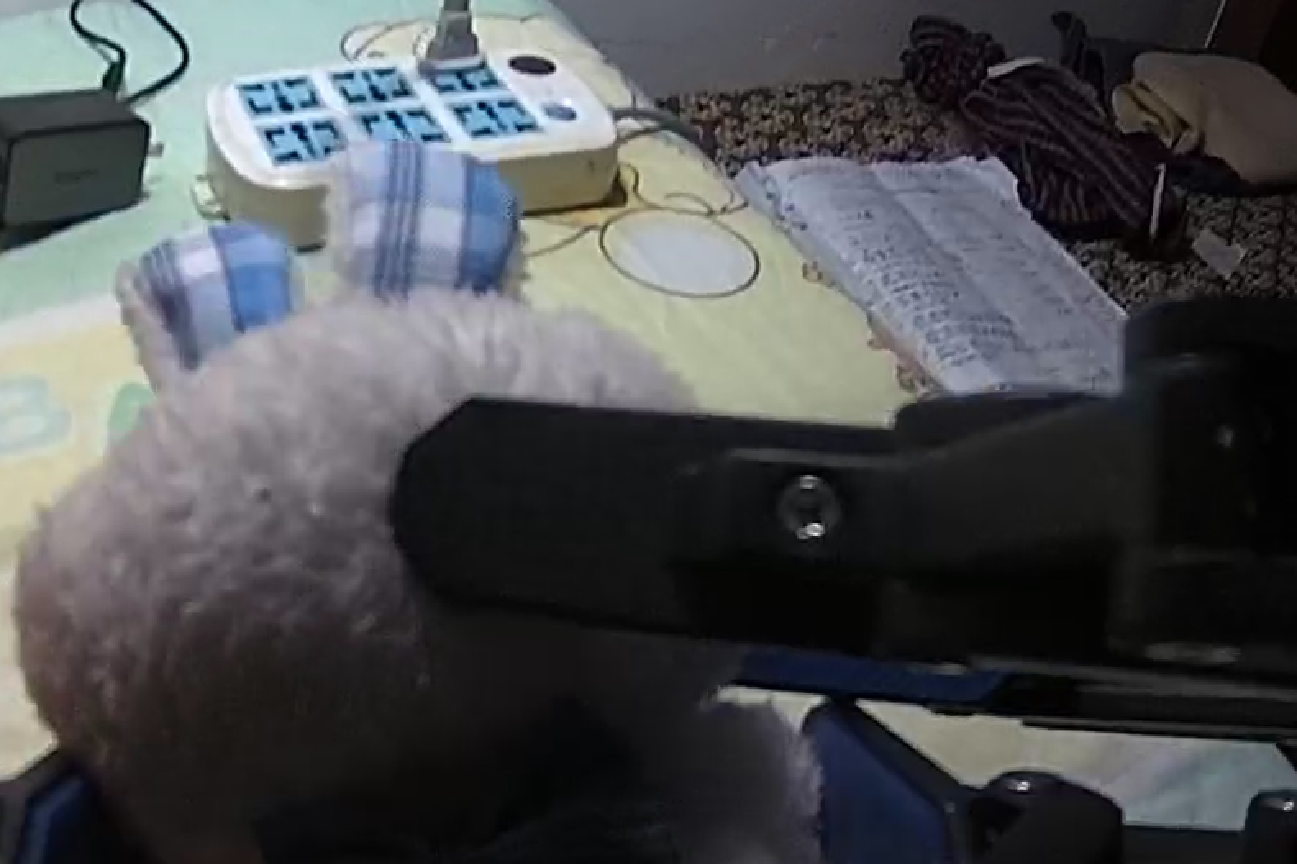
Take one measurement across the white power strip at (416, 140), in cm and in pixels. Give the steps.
Physical size ≈ 17.1 cm
Opposite edges: (206, 172), (608, 111)
Apparent size = sqrt((608 - 206)^2 + (172 - 111)^2) = 407 px
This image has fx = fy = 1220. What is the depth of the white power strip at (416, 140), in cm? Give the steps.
Distance from the camera = focal length * physical size / apparent size = 1220 * 17.1 / 407 = 51.3 cm
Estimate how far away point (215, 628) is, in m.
0.10
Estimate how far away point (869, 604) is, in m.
0.08
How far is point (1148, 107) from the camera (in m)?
0.93
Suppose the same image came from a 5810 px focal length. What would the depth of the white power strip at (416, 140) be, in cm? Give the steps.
Distance from the camera = focal length * physical size / apparent size = 5810 * 17.1 / 407 = 244.1 cm
